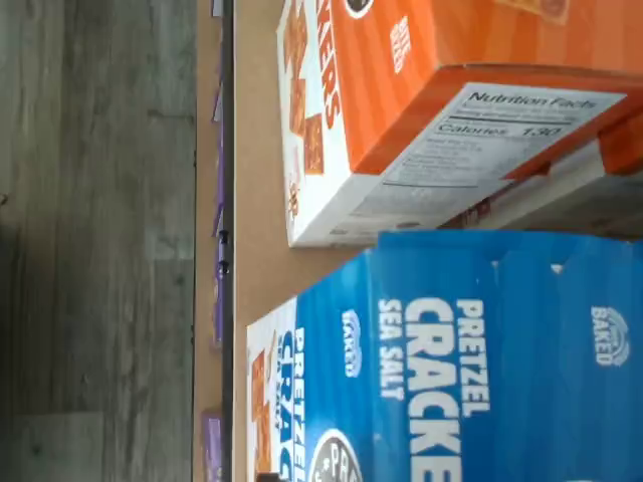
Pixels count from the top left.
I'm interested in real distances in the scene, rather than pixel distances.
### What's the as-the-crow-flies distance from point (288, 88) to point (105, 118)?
About 847 mm

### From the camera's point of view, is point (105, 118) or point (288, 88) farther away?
Point (105, 118)

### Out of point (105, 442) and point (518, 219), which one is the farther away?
Point (105, 442)

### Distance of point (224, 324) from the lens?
About 393 mm

